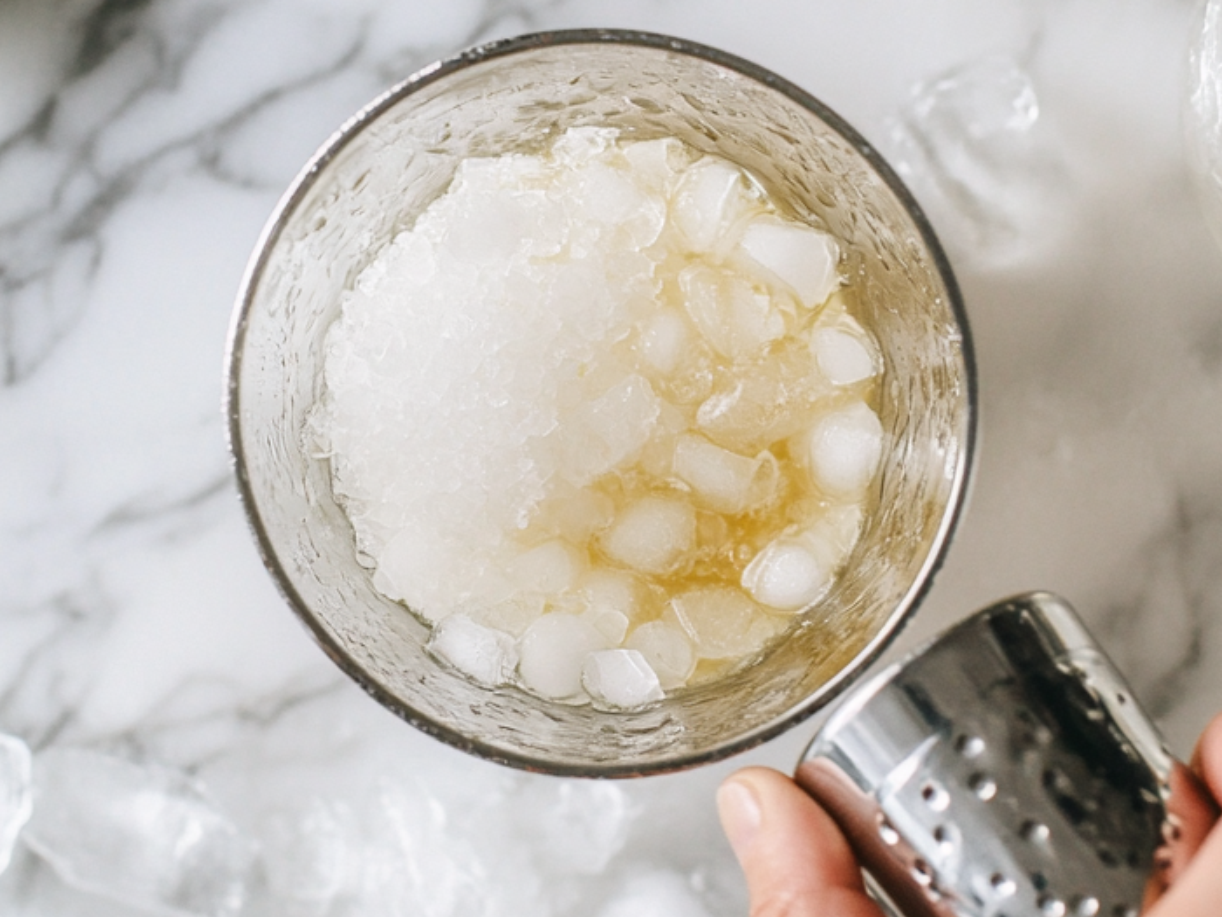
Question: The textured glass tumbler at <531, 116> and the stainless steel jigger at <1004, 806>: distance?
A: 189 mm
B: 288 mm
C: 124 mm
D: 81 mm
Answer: C

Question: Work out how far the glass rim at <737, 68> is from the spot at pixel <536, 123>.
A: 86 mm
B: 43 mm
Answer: B

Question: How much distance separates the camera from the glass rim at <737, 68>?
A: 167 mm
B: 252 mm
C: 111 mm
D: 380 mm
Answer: D

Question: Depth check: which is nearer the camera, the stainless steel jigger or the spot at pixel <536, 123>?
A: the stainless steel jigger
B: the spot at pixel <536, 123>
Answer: A

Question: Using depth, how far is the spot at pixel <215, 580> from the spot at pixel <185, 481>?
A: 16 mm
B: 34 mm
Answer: A

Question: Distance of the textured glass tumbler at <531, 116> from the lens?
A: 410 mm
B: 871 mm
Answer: A

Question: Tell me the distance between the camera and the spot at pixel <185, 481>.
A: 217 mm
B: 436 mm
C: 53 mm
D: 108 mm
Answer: B

